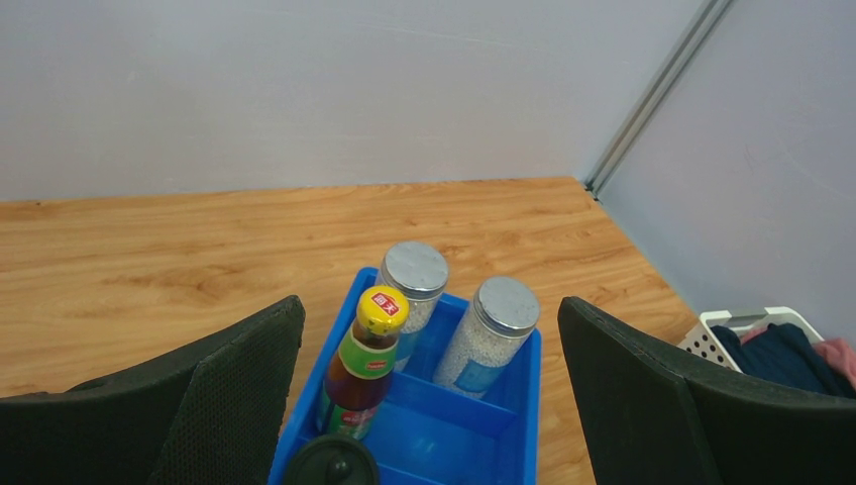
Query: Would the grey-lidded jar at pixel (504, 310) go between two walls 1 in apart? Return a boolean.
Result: False
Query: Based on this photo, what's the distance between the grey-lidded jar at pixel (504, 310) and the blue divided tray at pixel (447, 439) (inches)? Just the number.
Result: 6.3
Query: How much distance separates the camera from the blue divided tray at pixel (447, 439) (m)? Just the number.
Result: 0.430
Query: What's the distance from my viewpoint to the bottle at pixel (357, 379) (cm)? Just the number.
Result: 31.0
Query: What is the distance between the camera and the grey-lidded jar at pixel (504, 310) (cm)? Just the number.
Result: 36.3
